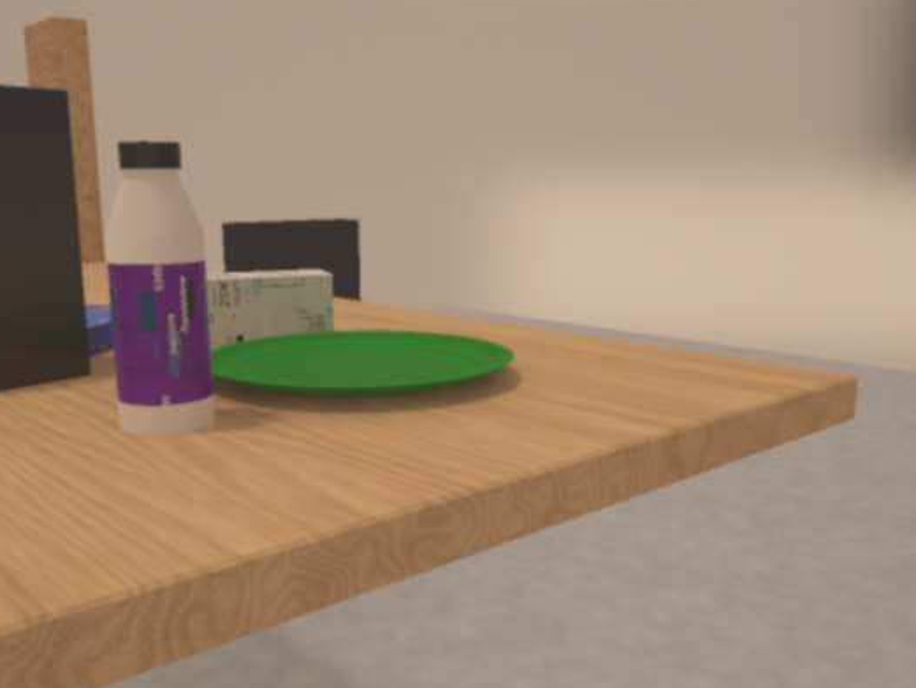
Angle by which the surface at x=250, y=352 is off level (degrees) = 22
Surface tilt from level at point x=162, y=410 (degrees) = 89
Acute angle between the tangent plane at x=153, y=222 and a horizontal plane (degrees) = 68
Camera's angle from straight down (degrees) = 80
